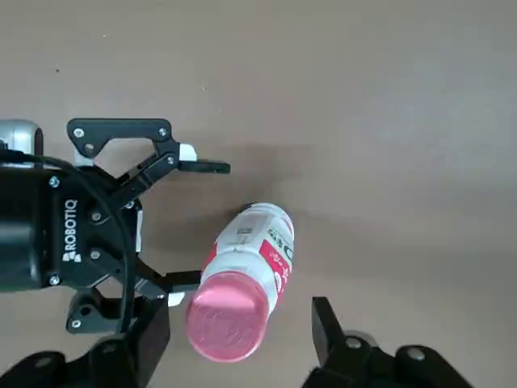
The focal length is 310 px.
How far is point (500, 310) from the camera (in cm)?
32.7
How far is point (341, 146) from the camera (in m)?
0.326
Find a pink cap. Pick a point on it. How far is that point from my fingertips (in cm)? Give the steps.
Where the fingertips would meet: pixel (242, 305), depth ≈ 15.6 cm
Pink cap: pixel (225, 317), depth ≈ 14.6 cm
Ahead = object depth − fingertip depth = 14.6 − 15.6 = -1.0 cm
Right of the fingertips ≈ -0.7 cm
Down from the fingertips ≈ 0.2 cm
Straight-line distance = √(ahead² + right² + down²) = √((-1.0)² + (-0.7)² + 0.2²) = 1.2 cm
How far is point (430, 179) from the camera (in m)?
0.320
